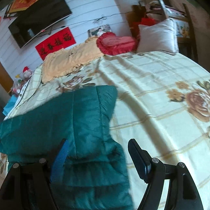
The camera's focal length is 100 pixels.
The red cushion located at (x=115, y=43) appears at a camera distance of 73.6 centimetres.
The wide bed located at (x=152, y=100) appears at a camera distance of 25.8 centimetres.
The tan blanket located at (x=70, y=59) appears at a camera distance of 81.0 centimetres.
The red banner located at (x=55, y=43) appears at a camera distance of 91.0 centimetres.
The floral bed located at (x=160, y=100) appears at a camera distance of 24.9 centimetres.
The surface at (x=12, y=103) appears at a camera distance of 75.4 centimetres.
